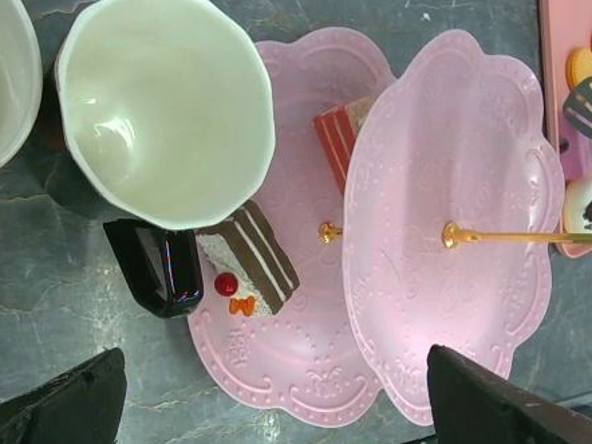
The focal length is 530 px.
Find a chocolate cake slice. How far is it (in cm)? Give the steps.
Pixel: (241, 247)
Endpoints: (214, 283), (280, 247)
Span in pixels = √((280 − 214)² + (283 − 247)²) = 75 px
True span ≈ 4.6 cm
Distance = focal length × true span / span in pixels = 530 × 4.6 / 75 = 32.5 cm
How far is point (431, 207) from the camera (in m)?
0.28
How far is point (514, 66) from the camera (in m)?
0.28
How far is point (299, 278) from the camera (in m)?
0.36
